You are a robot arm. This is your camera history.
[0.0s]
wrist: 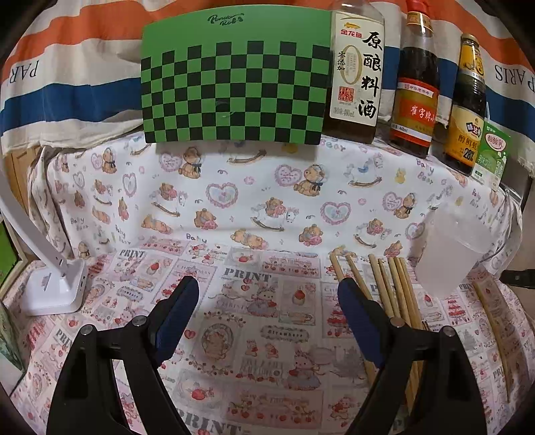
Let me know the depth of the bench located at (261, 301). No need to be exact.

The bench located at (261, 301) appears at a camera distance of 20 cm.

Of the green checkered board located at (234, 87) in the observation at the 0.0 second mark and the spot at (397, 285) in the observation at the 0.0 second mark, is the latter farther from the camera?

Yep

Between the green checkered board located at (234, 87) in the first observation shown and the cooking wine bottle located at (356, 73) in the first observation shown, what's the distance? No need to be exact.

The 3D distance between the green checkered board located at (234, 87) in the first observation shown and the cooking wine bottle located at (356, 73) in the first observation shown comes to 14 cm.

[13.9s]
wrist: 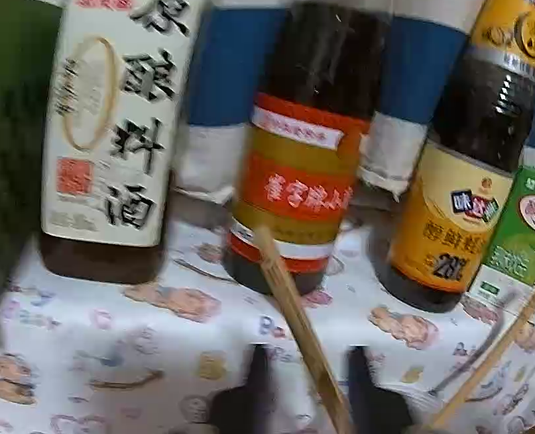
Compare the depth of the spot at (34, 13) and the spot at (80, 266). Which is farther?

Between the spot at (80, 266) and the spot at (34, 13), the one that lies farther from the camera is the spot at (80, 266).

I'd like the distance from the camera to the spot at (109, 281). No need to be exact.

Relative to the camera, the spot at (109, 281) sits at a depth of 19 cm.

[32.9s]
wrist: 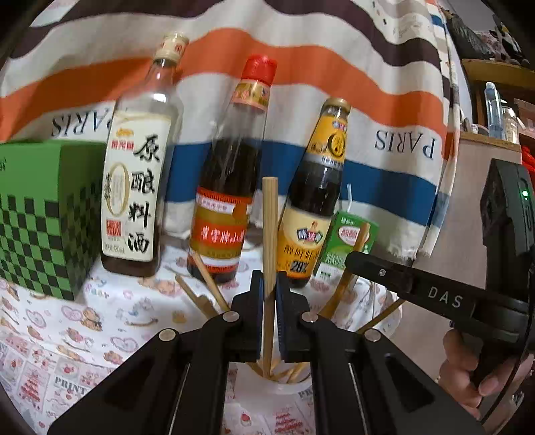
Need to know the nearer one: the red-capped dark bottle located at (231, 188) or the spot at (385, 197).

Of the two, the red-capped dark bottle located at (231, 188) and the spot at (385, 197), the one nearest the camera is the red-capped dark bottle located at (231, 188).

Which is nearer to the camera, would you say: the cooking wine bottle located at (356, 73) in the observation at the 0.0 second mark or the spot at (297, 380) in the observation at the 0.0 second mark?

Looking at the cooking wine bottle located at (356, 73) in the observation at the 0.0 second mark and the spot at (297, 380) in the observation at the 0.0 second mark, what sits nearer the lens is the spot at (297, 380) in the observation at the 0.0 second mark.

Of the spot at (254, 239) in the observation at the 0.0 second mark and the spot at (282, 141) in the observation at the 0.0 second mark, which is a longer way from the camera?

Of the spot at (254, 239) in the observation at the 0.0 second mark and the spot at (282, 141) in the observation at the 0.0 second mark, the one with the larger depth is the spot at (254, 239) in the observation at the 0.0 second mark.

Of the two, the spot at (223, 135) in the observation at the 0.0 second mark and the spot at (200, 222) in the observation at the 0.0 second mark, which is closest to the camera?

Of the spot at (223, 135) in the observation at the 0.0 second mark and the spot at (200, 222) in the observation at the 0.0 second mark, nearest the camera position is the spot at (223, 135) in the observation at the 0.0 second mark.

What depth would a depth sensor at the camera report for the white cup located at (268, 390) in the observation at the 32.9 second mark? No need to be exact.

In camera coordinates, the white cup located at (268, 390) in the observation at the 32.9 second mark has a depth of 15 cm.

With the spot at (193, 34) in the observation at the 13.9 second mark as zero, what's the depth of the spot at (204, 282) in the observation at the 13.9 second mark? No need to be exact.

The difference in camera distance, the spot at (204, 282) in the observation at the 13.9 second mark minus the spot at (193, 34) in the observation at the 13.9 second mark, is 5 cm.

